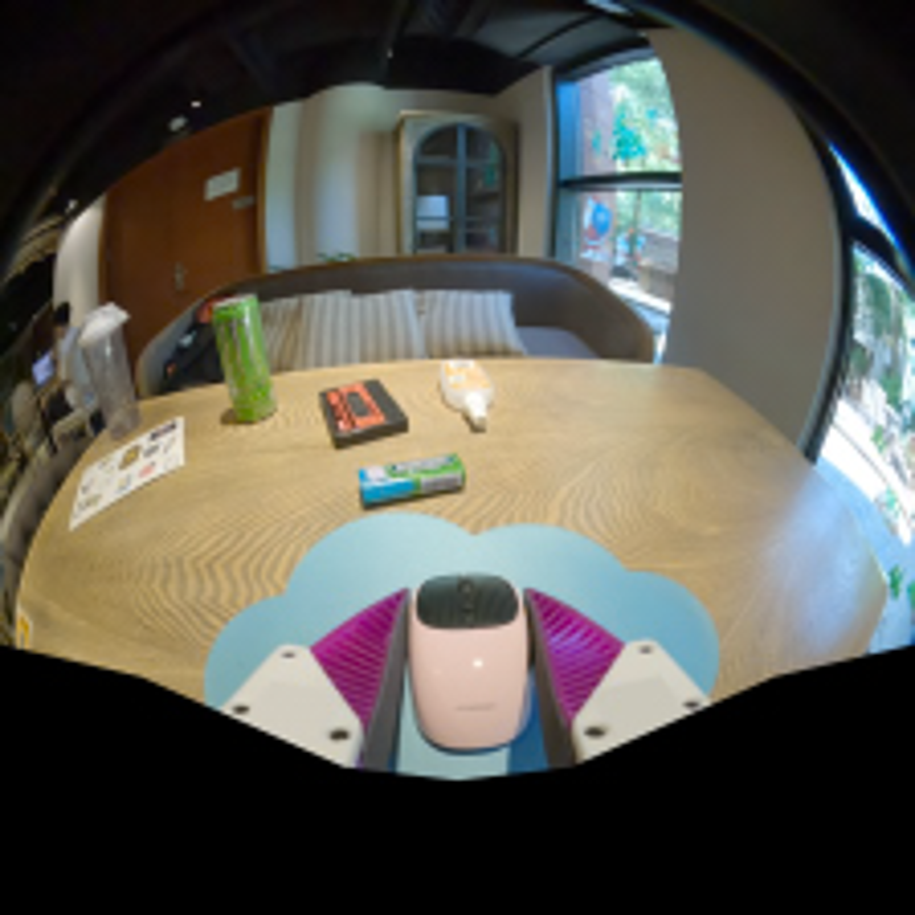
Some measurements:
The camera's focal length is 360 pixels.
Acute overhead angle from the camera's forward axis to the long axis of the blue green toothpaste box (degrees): 73
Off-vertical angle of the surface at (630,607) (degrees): 89
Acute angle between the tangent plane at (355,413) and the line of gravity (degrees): 89
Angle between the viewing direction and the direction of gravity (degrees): 54
